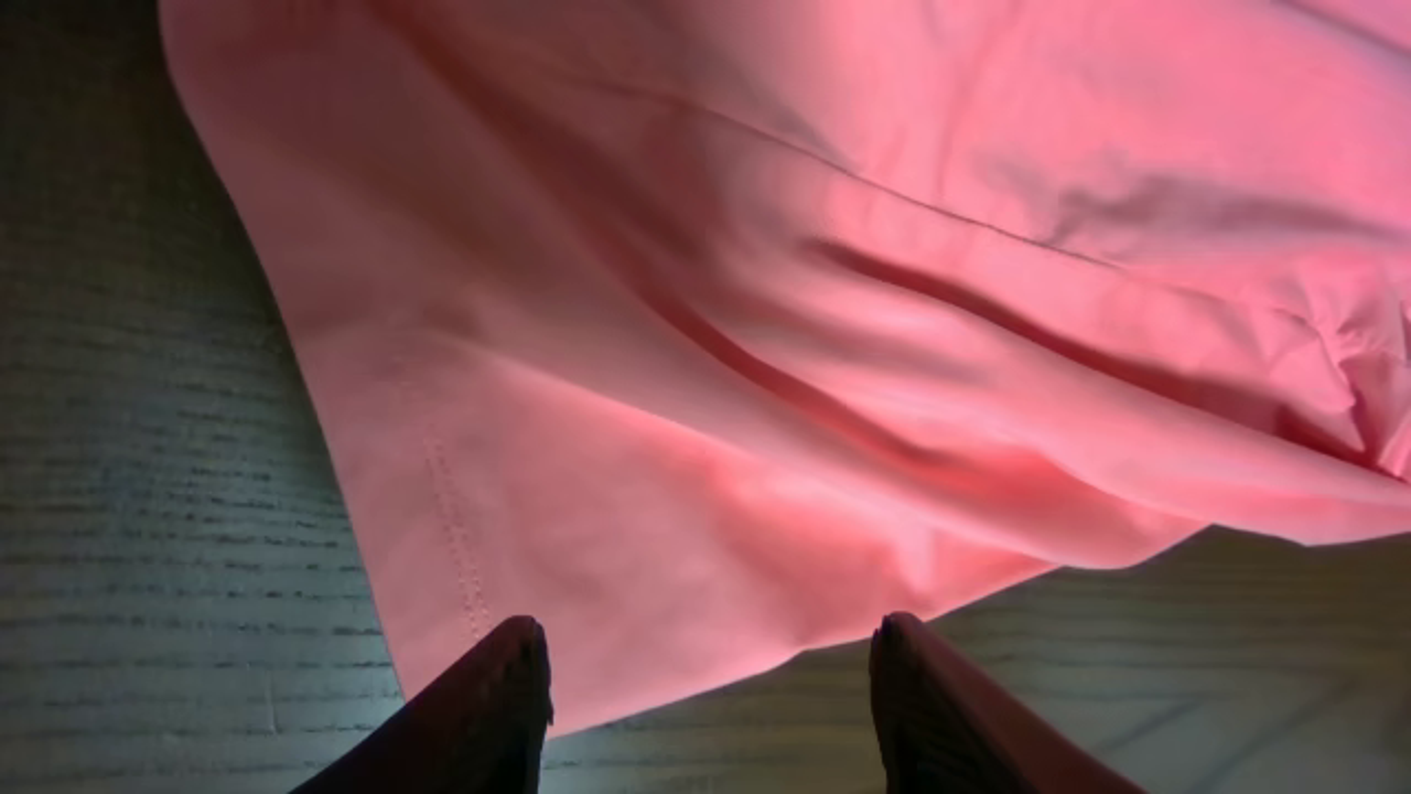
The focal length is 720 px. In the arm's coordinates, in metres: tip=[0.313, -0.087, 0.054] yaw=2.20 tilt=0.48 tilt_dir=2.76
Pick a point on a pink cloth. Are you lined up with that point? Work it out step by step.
Pink cloth: at (834, 307)
Going straight down, the gripper lands at: (581, 492)
Gap right in the image ≈ 0.060 m
Gap up in the image ≈ 0.039 m
Image right, in the arm's axes = (cos(yaw), sin(yaw)) = (cos(2.20), sin(2.20)) = (-0.589, 0.808)
Image up, in the arm's axes = (-sin(yaw), cos(yaw)) = (-0.808, -0.589)
Move = gap right × image right + gap up × image up = 0.060 × (-0.589, 0.808) + 0.039 × (-0.808, -0.589) = (-0.067, 0.026) m
New position = tip + move = (0.313, -0.087) + (-0.067, 0.026) = (0.246, -0.061) m
Length of the move = √((-0.067)² + 0.026²) = 0.072 m
Lined up (within 0.02 m)? 0.072 ≥ 0.02, so no
